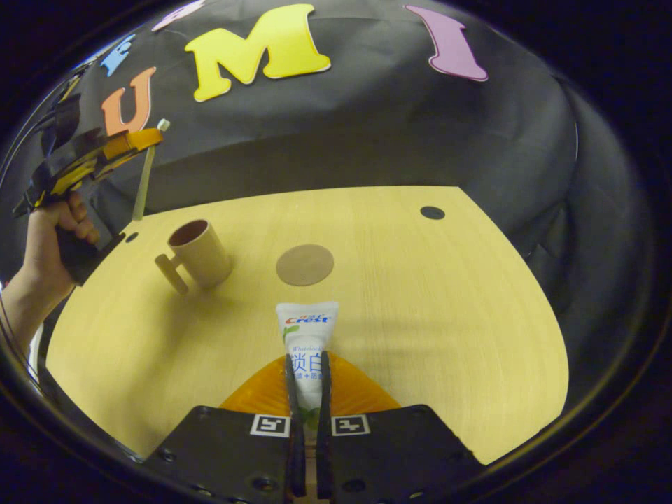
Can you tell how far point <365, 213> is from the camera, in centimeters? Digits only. 44.8
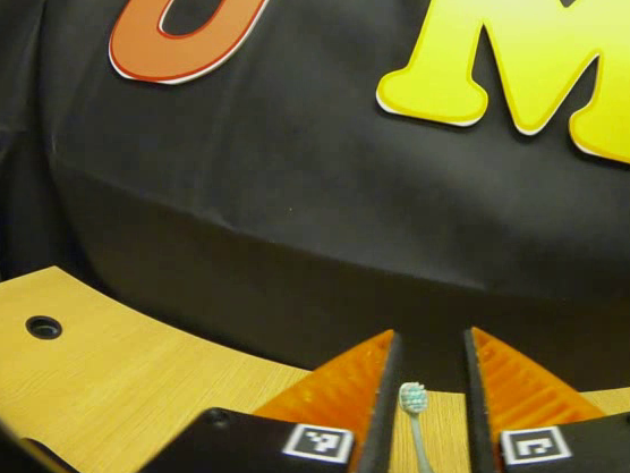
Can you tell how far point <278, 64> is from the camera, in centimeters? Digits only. 32.6
